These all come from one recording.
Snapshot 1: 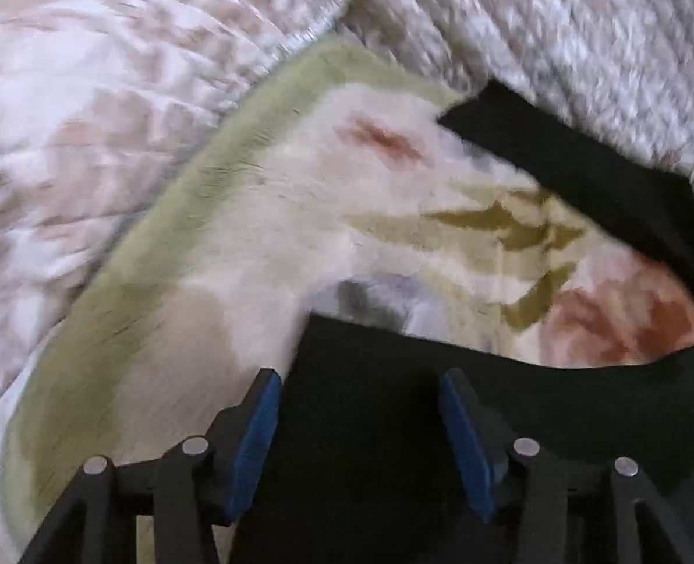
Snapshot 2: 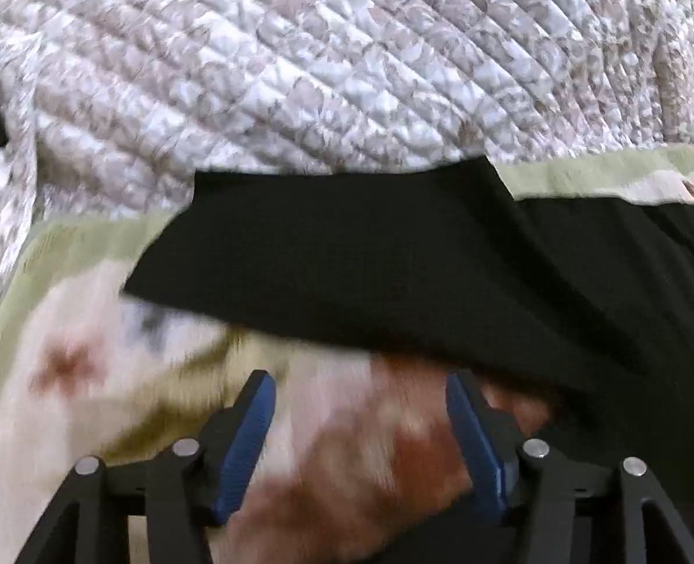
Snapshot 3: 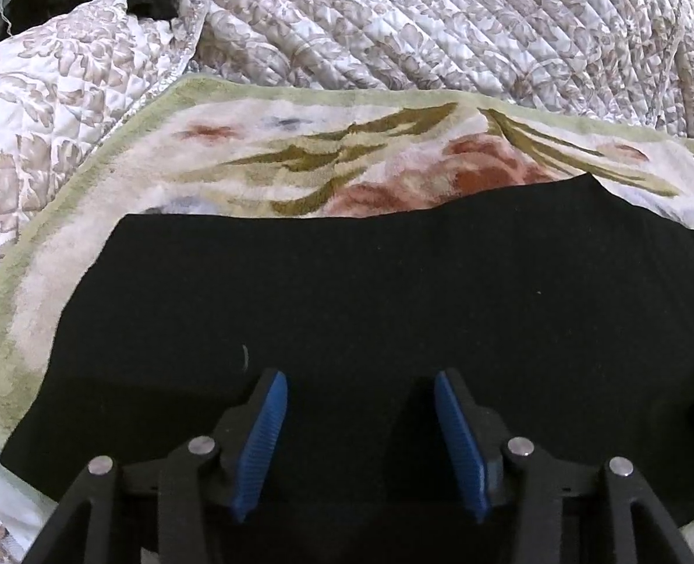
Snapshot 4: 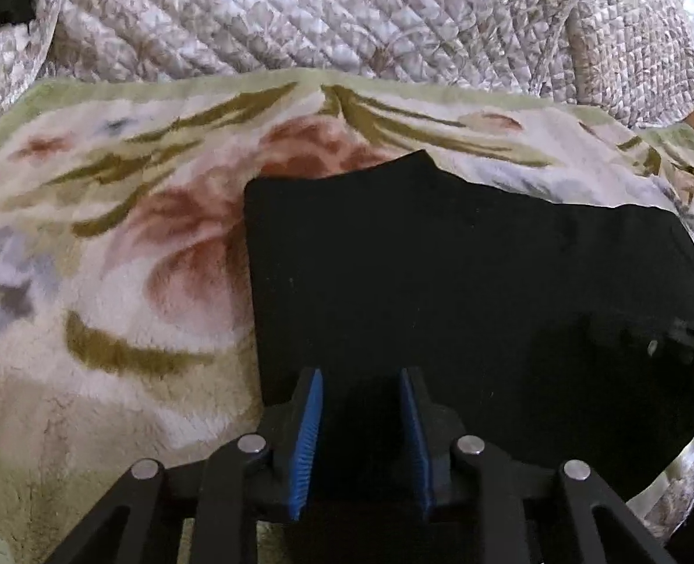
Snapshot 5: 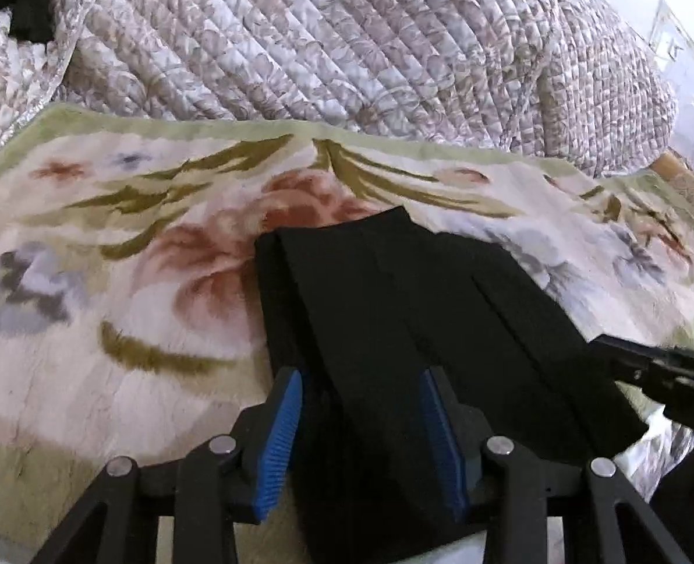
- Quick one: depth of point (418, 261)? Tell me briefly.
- Depth: 9.1 in.
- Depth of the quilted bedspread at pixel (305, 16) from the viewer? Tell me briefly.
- It's 16.3 in away.
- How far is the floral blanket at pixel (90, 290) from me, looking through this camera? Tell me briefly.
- Its depth is about 7.2 in.
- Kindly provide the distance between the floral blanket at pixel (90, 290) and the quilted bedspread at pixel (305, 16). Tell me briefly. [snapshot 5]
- 18.2 in or so.
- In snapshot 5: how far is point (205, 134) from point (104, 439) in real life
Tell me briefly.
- Roughly 14.5 in in a straight line.
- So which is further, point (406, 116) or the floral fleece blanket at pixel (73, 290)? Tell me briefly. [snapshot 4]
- It's point (406, 116).
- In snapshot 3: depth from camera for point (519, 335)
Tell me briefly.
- That's 5.3 in.
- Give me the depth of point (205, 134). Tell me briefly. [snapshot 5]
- Maybe 15.2 in.
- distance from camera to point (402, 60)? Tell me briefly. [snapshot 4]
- It's about 17.0 in away.
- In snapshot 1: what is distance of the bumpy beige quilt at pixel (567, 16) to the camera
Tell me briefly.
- It's roughly 10.5 in from the lens.
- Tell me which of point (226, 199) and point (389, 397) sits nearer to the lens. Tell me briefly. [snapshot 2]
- Point (389, 397), I think.
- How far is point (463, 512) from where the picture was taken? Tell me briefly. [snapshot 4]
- 2.5 in, roughly.
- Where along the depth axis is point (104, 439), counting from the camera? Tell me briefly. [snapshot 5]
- Approximately 4.8 in.
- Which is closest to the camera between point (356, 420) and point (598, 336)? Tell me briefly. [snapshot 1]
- It looks like point (356, 420) is nearer.
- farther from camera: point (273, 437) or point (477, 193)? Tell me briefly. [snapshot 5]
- Point (477, 193) is the more distant one.
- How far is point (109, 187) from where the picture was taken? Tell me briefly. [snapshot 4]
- Depth: 8.1 in.
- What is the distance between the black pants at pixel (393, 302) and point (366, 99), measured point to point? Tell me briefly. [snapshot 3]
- Estimated: 13.0 in.
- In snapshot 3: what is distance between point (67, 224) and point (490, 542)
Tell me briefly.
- Somewhere around 11.2 in.
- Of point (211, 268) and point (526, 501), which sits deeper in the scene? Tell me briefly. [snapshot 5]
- Point (211, 268) is more distant.
